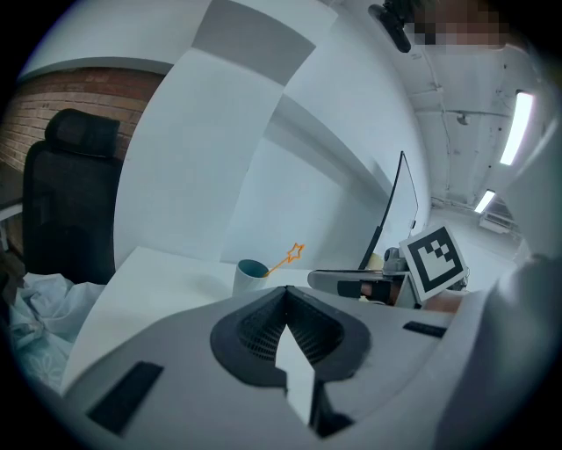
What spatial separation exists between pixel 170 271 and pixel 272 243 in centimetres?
52.6

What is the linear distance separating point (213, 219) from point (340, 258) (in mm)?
1091

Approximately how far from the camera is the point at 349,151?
65.1 centimetres

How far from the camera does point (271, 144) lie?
0.60m

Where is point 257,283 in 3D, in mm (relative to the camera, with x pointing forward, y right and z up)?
(269, -53, -131)

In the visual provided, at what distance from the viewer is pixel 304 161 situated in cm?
70.0

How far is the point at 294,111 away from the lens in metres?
0.50

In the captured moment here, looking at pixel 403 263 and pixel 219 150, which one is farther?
pixel 219 150

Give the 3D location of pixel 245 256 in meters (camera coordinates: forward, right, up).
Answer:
(0.701, -0.203, -0.182)

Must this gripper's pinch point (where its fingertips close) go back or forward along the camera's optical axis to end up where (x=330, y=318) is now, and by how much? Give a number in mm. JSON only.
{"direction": "back", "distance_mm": 53}

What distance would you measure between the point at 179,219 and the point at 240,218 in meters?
0.30

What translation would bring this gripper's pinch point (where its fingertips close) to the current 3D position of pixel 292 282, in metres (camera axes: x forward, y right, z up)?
(0.408, 0.035, -0.192)

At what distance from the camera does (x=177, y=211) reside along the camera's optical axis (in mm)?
354

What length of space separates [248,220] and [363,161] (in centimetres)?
78.0

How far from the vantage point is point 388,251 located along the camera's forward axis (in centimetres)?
15.3

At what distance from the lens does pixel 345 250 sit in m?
1.13

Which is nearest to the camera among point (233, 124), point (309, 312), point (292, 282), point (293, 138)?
point (309, 312)

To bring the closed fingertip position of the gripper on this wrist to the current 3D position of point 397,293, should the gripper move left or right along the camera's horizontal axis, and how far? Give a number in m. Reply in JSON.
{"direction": "right", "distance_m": 0.106}

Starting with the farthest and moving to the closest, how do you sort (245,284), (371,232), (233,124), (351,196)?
(371,232) > (351,196) > (233,124) > (245,284)

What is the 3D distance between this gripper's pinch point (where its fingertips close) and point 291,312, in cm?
2.5

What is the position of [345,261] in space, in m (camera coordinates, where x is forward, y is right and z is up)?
(1.188, 0.613, -0.372)

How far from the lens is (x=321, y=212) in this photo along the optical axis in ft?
2.83

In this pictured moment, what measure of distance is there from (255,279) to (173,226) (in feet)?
1.07

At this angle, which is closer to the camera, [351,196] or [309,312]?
[309,312]

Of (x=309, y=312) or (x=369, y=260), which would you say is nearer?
(x=309, y=312)

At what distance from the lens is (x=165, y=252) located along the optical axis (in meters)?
0.36

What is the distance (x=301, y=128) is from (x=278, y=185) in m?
0.34
